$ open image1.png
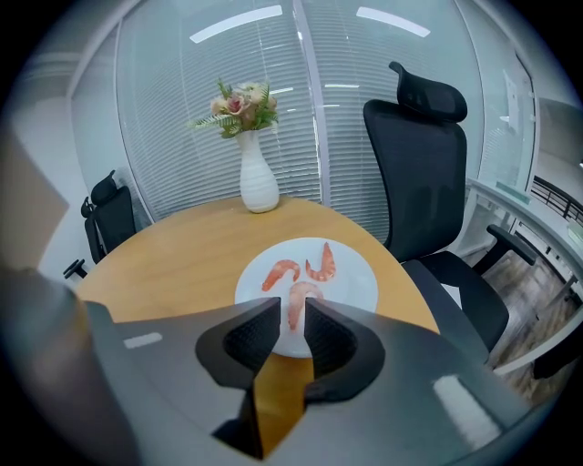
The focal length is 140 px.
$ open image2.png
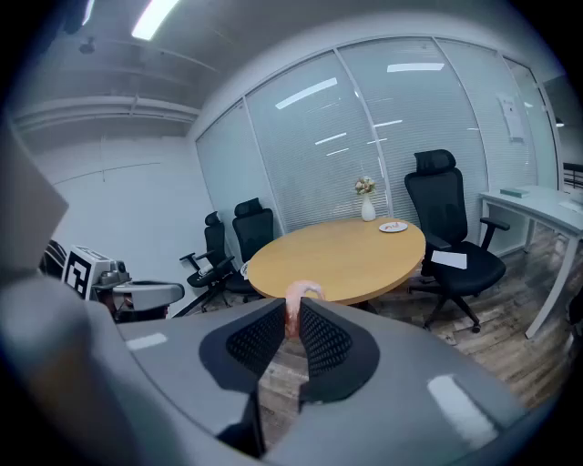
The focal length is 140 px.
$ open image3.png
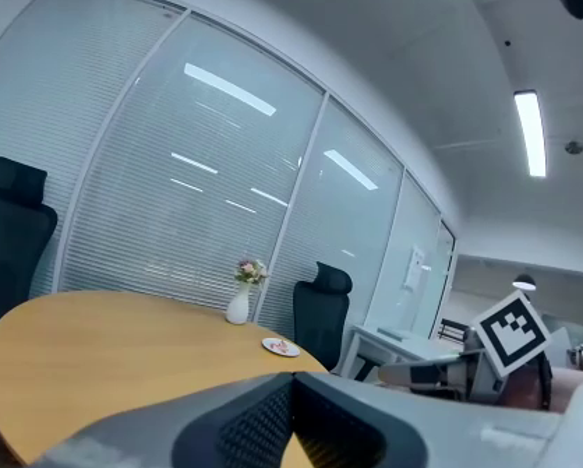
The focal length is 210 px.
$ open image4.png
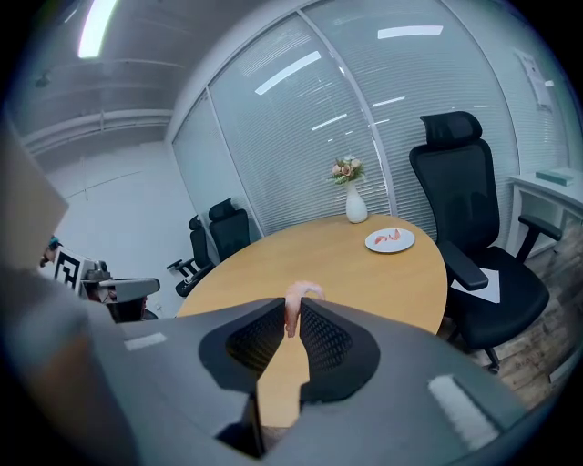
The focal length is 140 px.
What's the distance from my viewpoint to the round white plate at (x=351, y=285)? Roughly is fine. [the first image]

~13 cm

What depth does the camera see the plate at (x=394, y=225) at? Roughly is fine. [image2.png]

~66 cm

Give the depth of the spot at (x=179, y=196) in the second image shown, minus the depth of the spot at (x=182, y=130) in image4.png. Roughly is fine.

36 cm

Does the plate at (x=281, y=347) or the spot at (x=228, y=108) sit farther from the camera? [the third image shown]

the spot at (x=228, y=108)

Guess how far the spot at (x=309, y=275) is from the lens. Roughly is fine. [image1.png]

~15 cm

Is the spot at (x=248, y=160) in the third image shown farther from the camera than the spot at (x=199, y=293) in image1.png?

yes

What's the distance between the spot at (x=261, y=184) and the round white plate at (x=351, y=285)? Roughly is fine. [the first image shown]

~29 cm

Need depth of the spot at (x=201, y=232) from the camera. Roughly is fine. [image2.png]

~186 cm

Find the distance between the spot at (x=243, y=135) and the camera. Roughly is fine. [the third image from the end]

~133 cm

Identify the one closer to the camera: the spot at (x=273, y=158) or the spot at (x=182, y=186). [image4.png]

the spot at (x=273, y=158)

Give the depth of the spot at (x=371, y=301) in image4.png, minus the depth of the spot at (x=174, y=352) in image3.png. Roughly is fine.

-24 cm

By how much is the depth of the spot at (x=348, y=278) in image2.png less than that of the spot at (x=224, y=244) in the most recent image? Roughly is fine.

90 cm

